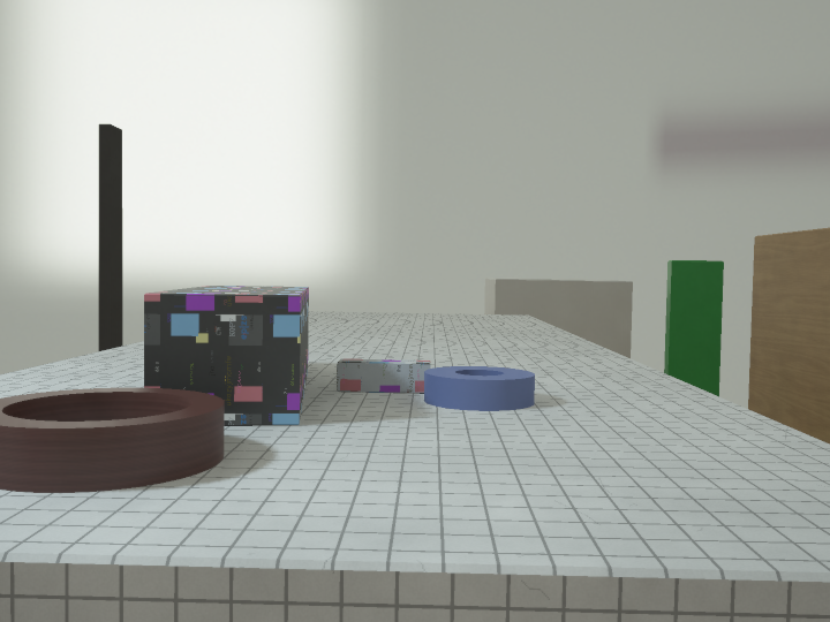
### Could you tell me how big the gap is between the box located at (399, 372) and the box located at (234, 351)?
about 2.2 centimetres

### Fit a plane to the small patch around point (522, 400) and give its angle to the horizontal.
about 90 deg

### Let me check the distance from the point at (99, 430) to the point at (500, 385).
about 25.4 centimetres

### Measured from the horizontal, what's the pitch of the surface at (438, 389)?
about 90 deg

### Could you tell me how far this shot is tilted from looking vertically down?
about 87 deg

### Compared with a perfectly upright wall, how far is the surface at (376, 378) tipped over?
about 0 deg

